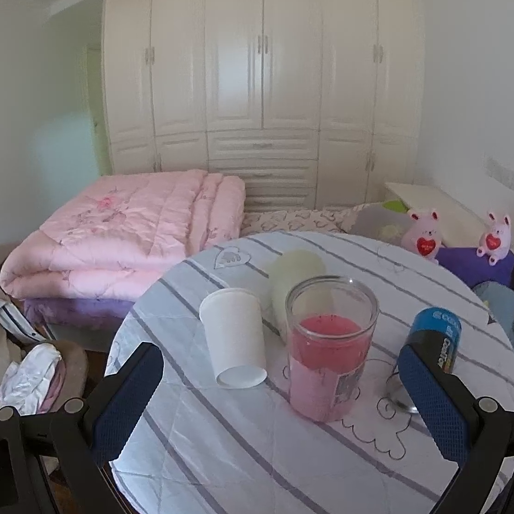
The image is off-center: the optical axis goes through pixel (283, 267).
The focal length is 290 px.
Locate the white paper cup in 3D relative to the camera. Output x, y, z in centimeters, where the axes are x right, y down, z forward.
(-4.3, 7.4, 27.4)
